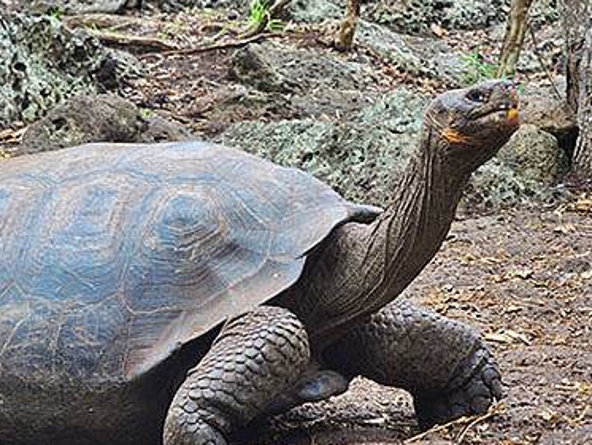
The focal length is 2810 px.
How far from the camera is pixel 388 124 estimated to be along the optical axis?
13.9m

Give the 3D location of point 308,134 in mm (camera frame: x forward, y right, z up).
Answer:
(14047, 63, 440)

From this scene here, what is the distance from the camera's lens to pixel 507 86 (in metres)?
5.95

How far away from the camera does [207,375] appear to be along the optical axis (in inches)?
262

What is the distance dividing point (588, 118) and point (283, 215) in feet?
22.3

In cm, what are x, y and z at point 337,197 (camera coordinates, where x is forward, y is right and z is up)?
(754, 11, 7)

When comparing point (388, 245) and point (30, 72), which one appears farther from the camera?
point (30, 72)

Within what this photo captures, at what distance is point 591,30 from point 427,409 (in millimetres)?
6229

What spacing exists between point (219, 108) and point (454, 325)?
9.26m

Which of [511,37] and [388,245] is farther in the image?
[511,37]

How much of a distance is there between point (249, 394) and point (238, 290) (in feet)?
1.18

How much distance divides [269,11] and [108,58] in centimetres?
272

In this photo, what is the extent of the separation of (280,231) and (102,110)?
281 inches

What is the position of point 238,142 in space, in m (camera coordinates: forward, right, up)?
(14.36, -0.29, 0.41)

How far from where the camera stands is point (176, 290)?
7009mm

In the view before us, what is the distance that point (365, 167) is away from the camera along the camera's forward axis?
1346 centimetres

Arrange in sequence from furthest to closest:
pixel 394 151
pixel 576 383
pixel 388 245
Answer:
pixel 394 151, pixel 576 383, pixel 388 245

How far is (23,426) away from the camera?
24.1ft

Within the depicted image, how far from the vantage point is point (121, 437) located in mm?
7275

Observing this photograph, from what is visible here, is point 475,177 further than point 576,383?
Yes

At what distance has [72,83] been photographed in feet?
57.3

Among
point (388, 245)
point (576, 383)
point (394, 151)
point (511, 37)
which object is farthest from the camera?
point (511, 37)

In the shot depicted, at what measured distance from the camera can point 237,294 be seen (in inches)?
275
